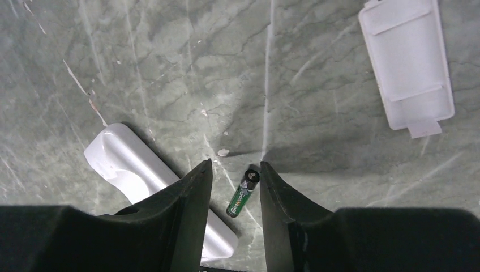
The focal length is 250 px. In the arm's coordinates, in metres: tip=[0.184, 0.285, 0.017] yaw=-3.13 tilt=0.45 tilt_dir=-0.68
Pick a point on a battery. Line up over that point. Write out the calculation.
Battery: pixel (251, 179)
Going straight down, the gripper lands at: (239, 159)
Offset right in the image ≈ 0.009 m
Offset up in the image ≈ -0.012 m
Image right, in the arm's axes = (cos(yaw), sin(yaw)) = (cos(-3.13), sin(-3.13)) = (-1.000, -0.012)
Image up, in the arm's axes = (-sin(yaw), cos(yaw)) = (0.012, -1.000)
Move = offset right · image right + offset up · image up = 0.009 · (-1.000, -0.012) + (-0.012) · (0.012, -1.000) = (-0.009, 0.012) m
Goal = tip + move = (0.184, 0.285) + (-0.009, 0.012) = (0.175, 0.297) m
Distance to move = √((-0.009)² + 0.012²) = 0.015 m
Lined up already (within 0.02 m)? 0.015 < 0.02, so yes
